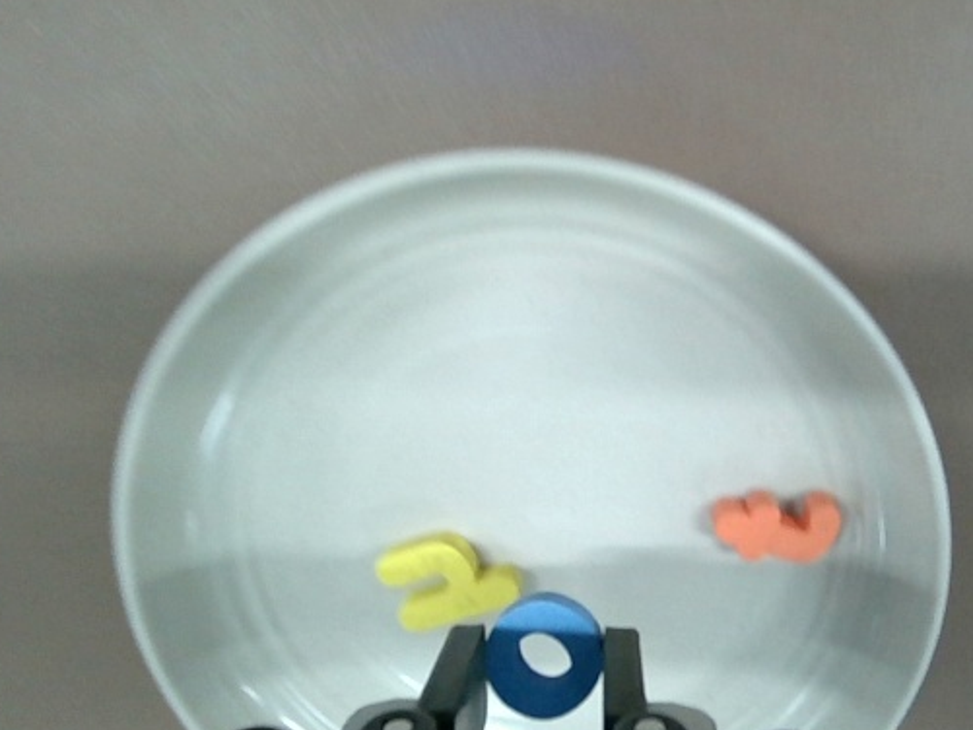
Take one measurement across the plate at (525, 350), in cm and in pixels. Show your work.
Physical span ≈ 18.7 cm
Opposite edges: (121, 438), (940, 467)
Apparent span = √((940 − 121)² + (467 − 438)²) = 820 px
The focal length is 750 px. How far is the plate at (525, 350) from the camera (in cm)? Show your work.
Depth = focal length × physical span ÷ apparent span = 750 × 18.7 ÷ 820 = 17.1 cm
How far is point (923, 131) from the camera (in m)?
0.172
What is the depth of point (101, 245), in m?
0.186
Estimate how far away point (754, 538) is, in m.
0.191
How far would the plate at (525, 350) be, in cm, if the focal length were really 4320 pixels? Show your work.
Depth = focal length × physical span ÷ apparent span = 4320 × 18.7 ÷ 820 = 98.5 cm
